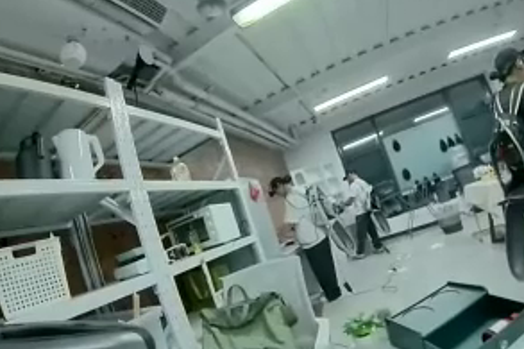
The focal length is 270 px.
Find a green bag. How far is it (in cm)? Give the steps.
Position in the image: (258, 323)
Endpoints: (202, 321), (295, 315)
Span in the image = sqrt((295 - 202)^2 + (321 - 315)^2) = 93 px
True span: about 46.0 cm
Distance from the camera = focal length * true span / span in the image = 270 * 46.0 / 93 = 133.5 cm
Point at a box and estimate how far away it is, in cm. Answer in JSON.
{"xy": [442, 330], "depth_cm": 51.3}
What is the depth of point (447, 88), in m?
4.32
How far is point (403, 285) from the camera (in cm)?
259.0
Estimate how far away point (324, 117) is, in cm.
519.1
